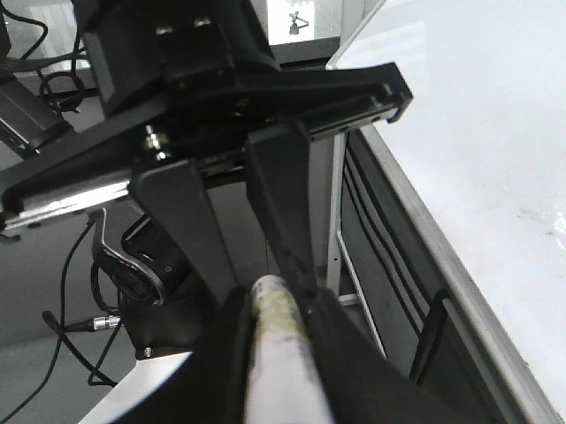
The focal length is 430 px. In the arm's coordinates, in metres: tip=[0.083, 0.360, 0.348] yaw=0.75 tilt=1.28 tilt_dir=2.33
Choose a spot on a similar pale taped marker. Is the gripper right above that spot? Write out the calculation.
Similar pale taped marker: pixel (275, 354)
Going straight down, the gripper lands at: (289, 320)
Error right in the image ≈ -0.002 m
Error up in the image ≈ -0.030 m
Image right, in the arm's axes = (cos(yaw), sin(yaw)) = (cos(0.75), sin(0.75)) = (0.732, 0.682)
Image up, in the arm's axes = (-sin(yaw), cos(yaw)) = (-0.682, 0.732)
Move = error right * image right + error up * image up = -0.002 * (0.732, 0.682) + (-0.030) * (-0.682, 0.732) = (0.019, -0.023) m
New position = tip + move = (0.083, 0.360) + (0.019, -0.023) = (0.102, 0.337) m
Distance to move = sqrt(0.019^2 + (-0.023)^2) = 0.030 m
Lined up (within 0.02 m)? 0.030 >= 0.02, so no
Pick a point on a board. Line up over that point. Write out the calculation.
Board: pixel (478, 132)
Going straight down, the gripper lands at: (289, 320)
Error right in the image ≈ 0.195 m
Error up in the image ≈ 0.320 m
Image right, in the arm's axes = (cos(yaw), sin(yaw)) = (cos(0.75), sin(0.75)) = (0.732, 0.682)
Image up, in the arm's axes = (-sin(yaw), cos(yaw)) = (-0.682, 0.732)
Move = error right * image right + error up * image up = 0.195 * (0.732, 0.682) + 0.320 * (-0.682, 0.732) = (-0.076, 0.367) m
New position = tip + move = (0.083, 0.360) + (-0.076, 0.367) = (0.007, 0.727) m
Distance to move = sqrt((-0.076)^2 + 0.367^2) = 0.375 m
Lined up before moving (within 0.02 m)? 0.375 >= 0.02, so no
